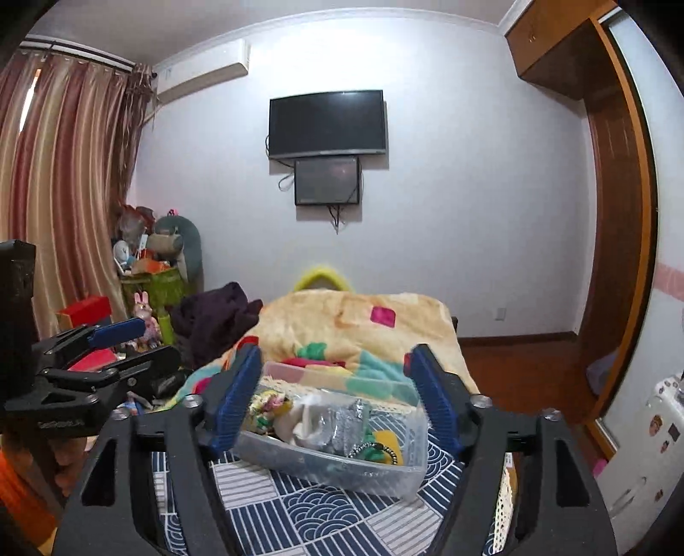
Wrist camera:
From the look of it, the surface at (319,87) is 1.38 m from the camera.
From the lens, the surface at (493,294) is about 1.60 m away.
The range from the camera to the surface at (439,423) is 0.08 m.
The surface at (360,155) is at a depth of 1.47 m.
The estimated depth of the surface at (450,402) from the camera is 0.08 m.
The camera is separated from the surface at (343,512) by 0.22 m.
